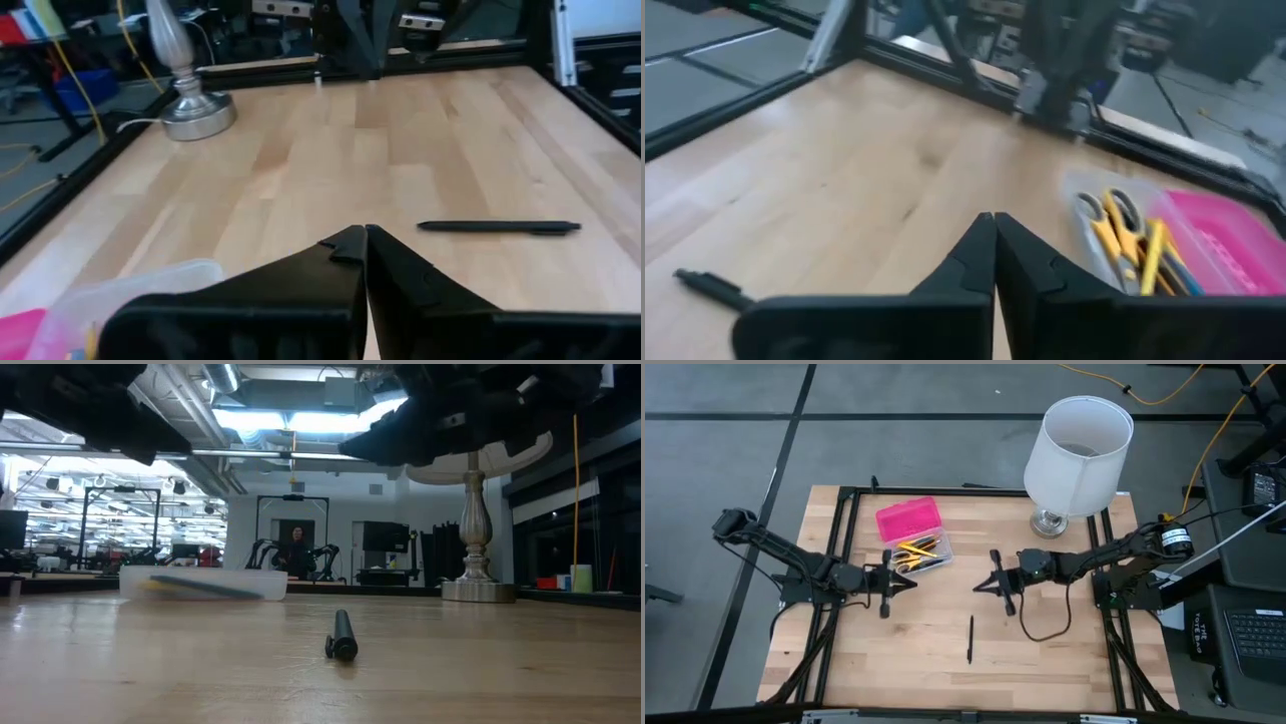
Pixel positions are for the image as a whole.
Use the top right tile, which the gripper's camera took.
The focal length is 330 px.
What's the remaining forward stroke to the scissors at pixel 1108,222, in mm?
214 millimetres
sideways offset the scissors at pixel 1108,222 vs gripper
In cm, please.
right by 14.4 centimetres
